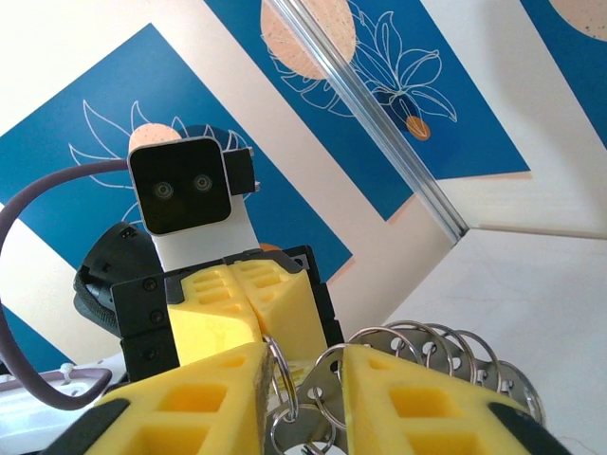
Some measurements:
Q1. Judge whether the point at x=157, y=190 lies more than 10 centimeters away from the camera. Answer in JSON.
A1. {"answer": true}

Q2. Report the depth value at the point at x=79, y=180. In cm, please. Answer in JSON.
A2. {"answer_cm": 67.2}

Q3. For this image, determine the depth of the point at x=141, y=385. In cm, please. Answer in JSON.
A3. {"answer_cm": 6.9}

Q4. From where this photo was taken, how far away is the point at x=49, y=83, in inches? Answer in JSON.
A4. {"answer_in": 25.5}

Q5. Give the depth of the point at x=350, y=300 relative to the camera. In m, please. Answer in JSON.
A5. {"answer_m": 0.833}

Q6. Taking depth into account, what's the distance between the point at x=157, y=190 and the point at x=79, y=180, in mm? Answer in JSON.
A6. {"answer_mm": 606}

